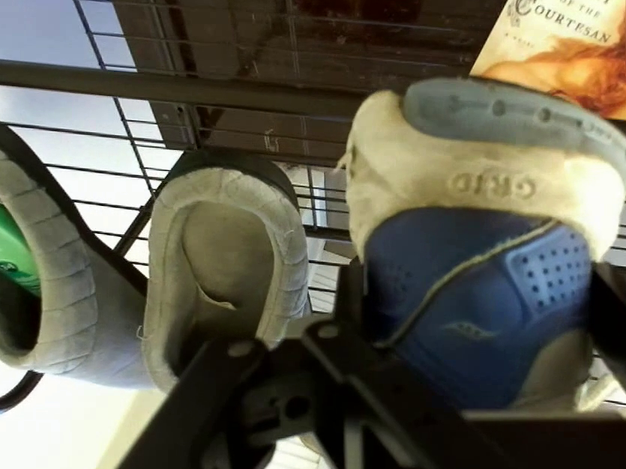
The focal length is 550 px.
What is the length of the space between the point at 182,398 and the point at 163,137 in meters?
0.698

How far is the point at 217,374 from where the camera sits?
0.353 feet

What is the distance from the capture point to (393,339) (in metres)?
0.139

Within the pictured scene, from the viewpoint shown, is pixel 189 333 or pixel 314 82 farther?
pixel 314 82

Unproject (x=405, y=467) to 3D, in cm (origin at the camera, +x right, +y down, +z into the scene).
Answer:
(1.4, 3.5, 8.3)

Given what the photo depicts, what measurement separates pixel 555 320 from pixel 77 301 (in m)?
0.319

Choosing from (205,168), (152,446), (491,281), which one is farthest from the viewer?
(205,168)

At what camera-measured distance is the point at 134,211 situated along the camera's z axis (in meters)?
1.165

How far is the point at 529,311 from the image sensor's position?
0.130 meters

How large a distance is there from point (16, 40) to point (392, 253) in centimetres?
86.6

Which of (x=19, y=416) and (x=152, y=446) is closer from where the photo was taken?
(x=152, y=446)

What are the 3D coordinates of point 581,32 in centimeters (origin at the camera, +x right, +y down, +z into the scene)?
(17.9, -13.5, 34.8)

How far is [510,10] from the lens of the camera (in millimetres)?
354

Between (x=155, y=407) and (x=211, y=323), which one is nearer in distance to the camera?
(x=211, y=323)

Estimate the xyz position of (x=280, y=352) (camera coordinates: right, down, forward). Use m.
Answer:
(-0.007, 0.026, 0.123)

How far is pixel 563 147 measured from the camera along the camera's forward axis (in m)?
0.135

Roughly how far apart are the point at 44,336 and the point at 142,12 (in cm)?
39.9

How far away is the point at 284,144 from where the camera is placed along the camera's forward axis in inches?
28.22

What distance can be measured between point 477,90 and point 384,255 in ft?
0.165

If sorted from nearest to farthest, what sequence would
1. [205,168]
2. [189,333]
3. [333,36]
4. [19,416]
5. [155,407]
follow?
[205,168]
[189,333]
[333,36]
[19,416]
[155,407]

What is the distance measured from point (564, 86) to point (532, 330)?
308 millimetres

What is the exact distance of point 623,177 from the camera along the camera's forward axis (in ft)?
0.463

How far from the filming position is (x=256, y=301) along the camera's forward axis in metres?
0.367
